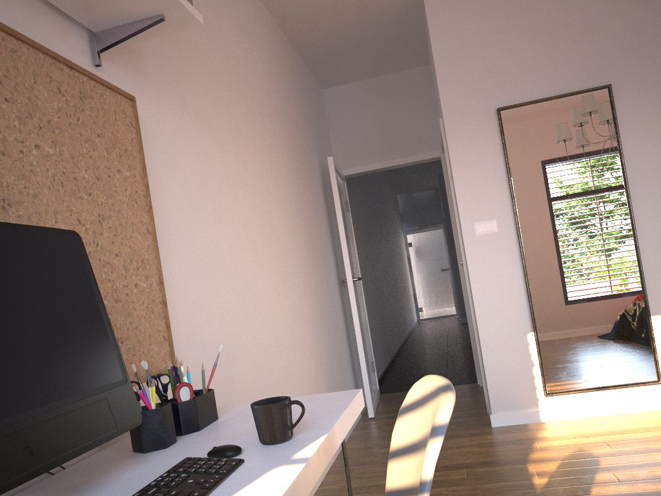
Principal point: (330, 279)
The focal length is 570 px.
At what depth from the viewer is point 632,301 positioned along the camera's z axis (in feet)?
11.5

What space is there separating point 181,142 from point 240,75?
100cm

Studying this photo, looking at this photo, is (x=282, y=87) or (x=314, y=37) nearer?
(x=282, y=87)

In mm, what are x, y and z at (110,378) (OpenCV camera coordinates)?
(-423, 191, 1098)

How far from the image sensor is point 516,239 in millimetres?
3652

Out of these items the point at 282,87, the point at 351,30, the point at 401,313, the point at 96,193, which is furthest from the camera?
the point at 401,313

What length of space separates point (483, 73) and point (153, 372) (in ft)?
9.91

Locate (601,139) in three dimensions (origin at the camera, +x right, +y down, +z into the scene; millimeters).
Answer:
(1672, -866, 3529)

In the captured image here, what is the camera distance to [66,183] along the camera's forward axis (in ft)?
4.39

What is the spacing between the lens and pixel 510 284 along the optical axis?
366 centimetres

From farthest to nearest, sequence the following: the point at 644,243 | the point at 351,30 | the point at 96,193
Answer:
the point at 351,30 → the point at 644,243 → the point at 96,193

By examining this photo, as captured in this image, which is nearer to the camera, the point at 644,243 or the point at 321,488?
the point at 321,488

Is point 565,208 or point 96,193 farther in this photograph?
point 565,208

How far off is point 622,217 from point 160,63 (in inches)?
112

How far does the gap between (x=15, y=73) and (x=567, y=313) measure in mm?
3262

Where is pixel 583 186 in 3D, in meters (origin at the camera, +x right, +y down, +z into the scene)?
(1.58, -0.58, 3.55)

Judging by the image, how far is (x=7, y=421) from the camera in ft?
2.74

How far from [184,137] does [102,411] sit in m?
1.36

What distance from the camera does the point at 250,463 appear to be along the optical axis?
102 cm

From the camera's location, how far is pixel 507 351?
12.0 feet

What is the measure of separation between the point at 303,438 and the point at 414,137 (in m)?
4.45

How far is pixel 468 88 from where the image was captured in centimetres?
370

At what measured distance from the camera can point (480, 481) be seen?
279 cm
